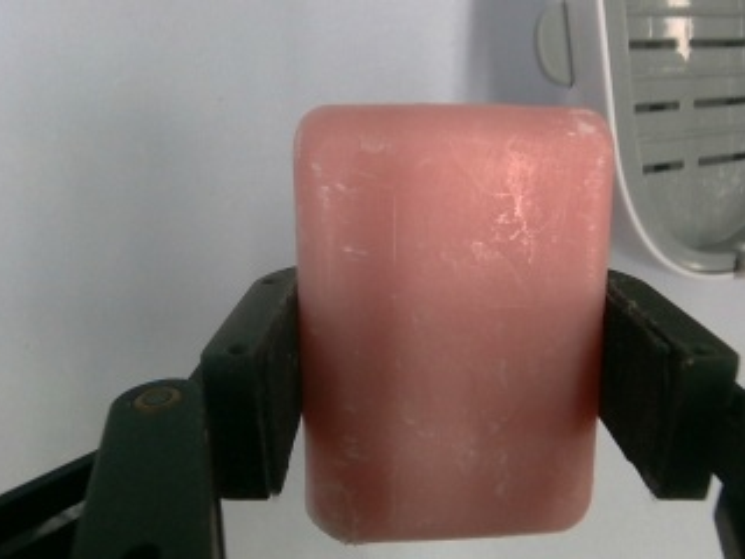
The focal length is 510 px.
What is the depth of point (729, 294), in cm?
18.7
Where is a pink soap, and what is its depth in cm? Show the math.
Position in the image: (452, 320)
Edge pixels: (301, 323), (601, 323)
Apparent size = 601 − 301 = 300 px
Real size ≈ 5.1 cm
Distance from the camera = focal length × real size ÷ apparent size = 510 × 5.1 ÷ 300 = 8.7 cm
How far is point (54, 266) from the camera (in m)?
0.159
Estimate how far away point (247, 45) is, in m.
0.159
